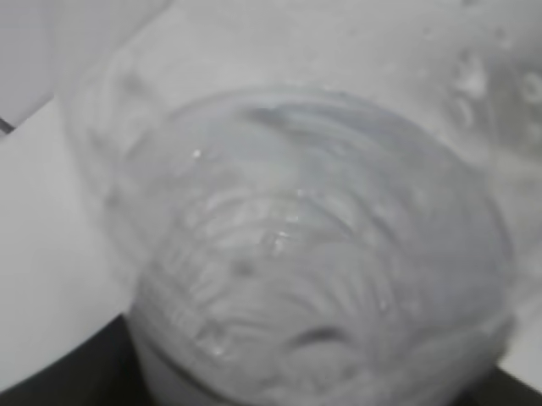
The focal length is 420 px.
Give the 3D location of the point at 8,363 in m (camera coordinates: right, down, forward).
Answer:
(-0.172, 0.115, 0.275)

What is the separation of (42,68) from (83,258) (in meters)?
0.157

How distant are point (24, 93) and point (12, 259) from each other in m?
0.130

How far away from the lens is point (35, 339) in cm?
27.8

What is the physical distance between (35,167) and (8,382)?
0.167 meters

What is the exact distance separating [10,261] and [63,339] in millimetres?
87

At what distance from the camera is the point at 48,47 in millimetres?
328

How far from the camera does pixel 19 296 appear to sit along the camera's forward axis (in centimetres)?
29.8

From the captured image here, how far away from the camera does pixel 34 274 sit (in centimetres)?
30.3

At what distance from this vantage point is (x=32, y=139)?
361 millimetres

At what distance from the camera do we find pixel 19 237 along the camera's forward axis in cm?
32.3

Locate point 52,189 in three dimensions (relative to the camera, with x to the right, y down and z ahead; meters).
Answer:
(-0.173, 0.000, 0.333)

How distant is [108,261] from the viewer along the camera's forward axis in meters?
0.283

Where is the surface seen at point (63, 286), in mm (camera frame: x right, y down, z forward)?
(-143, 67, 290)

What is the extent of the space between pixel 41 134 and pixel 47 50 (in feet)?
0.237

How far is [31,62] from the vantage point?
324mm

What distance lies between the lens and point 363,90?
297mm

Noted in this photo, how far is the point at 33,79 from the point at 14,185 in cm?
8.9
